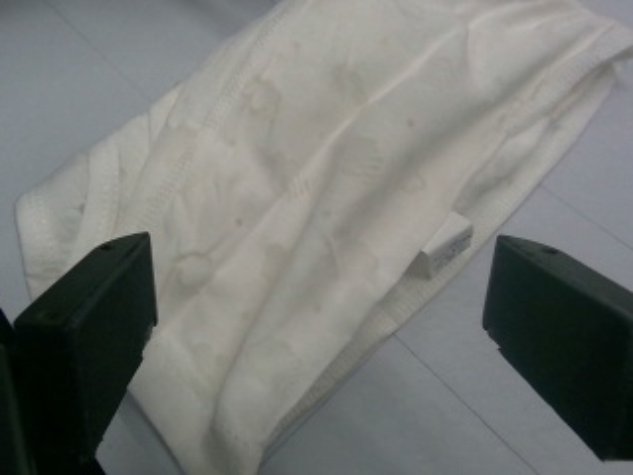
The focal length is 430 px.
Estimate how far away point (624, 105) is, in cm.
19.4
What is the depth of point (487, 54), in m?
0.170
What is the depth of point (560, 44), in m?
0.184
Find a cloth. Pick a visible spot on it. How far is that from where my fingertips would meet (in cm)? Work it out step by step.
Where the fingertips would meet: pixel (314, 262), depth ≈ 11.2 cm
Cloth: pixel (378, 115), depth ≈ 14.7 cm
Forward = object depth - fingertip depth = 14.7 - 11.2 = 3.5 cm
Right of the fingertips ≈ 2.5 cm
Down from the fingertips ≈ -4.8 cm
Straight-line distance = √(forward² + right² + down²) = √(3.5² + 2.5² + (-4.8)²) = 6.4 cm
